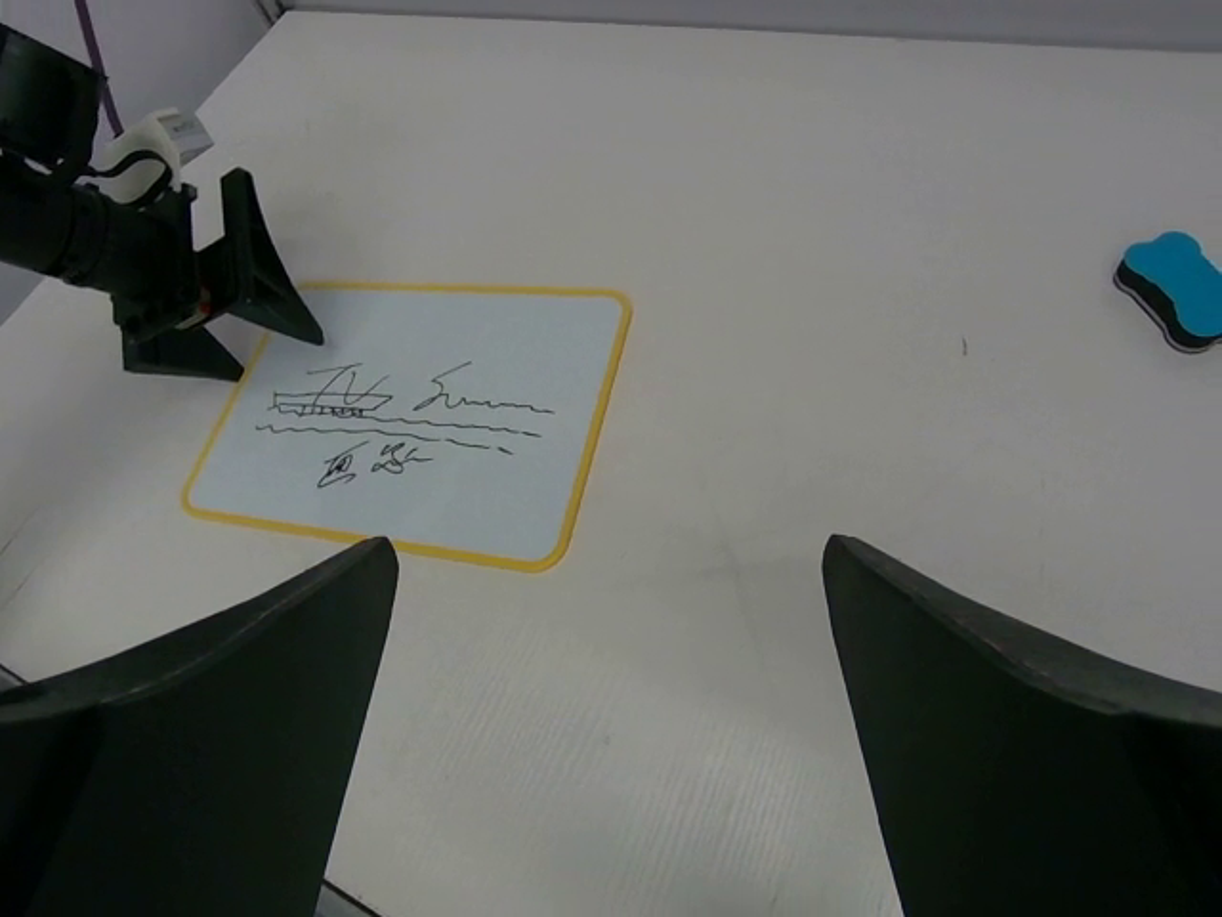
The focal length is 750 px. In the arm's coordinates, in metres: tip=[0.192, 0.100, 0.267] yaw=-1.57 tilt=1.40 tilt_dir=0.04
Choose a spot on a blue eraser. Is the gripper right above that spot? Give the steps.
Blue eraser: at (1165, 272)
Spot straight below the gripper: (730, 754)
Gap right in the picture: about 0.272 m
Gap up in the picture: about 0.249 m
Picture right, in the arm's axes = (cos(yaw), sin(yaw)) = (cos(-1.57), sin(-1.57)) = (0.001, -1.000)
Picture up, in the arm's axes = (-sin(yaw), cos(yaw)) = (1.000, 0.001)
Move = gap right * picture right + gap up * picture up = 0.272 * (0.001, -1.000) + 0.249 * (1.000, 0.001) = (0.249, -0.272) m
Target = tip + move = (0.192, 0.100) + (0.249, -0.272) = (0.441, -0.172) m
Distance to move = sqrt(0.249^2 + (-0.272)^2) = 0.369 m
Lined up (within 0.02 m)? 0.369 >= 0.02, so no
